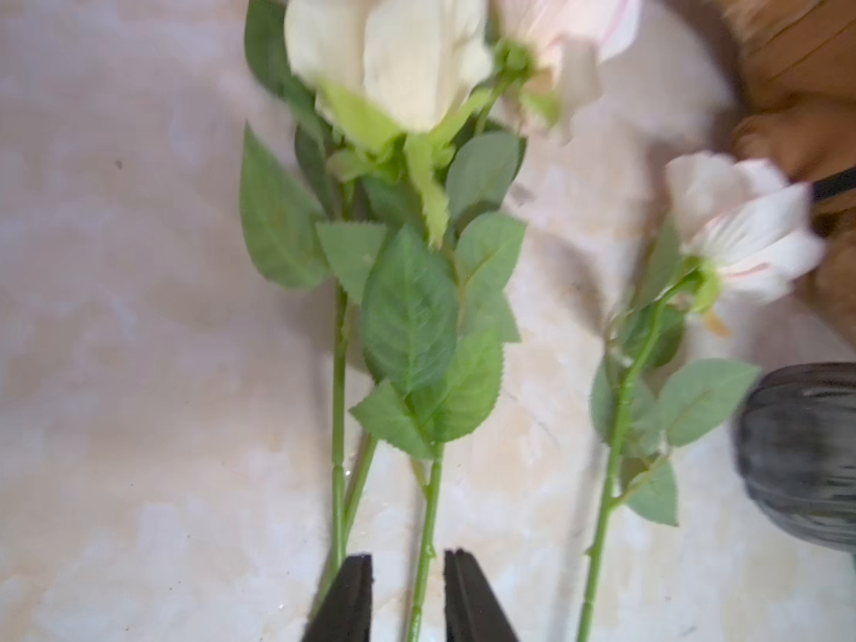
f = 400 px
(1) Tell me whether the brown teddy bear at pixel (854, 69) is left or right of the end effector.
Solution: right
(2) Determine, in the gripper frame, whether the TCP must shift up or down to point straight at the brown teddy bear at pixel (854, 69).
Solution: up
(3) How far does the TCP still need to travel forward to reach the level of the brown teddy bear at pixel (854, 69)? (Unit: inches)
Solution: 7.7
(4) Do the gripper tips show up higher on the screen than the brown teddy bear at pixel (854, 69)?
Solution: no
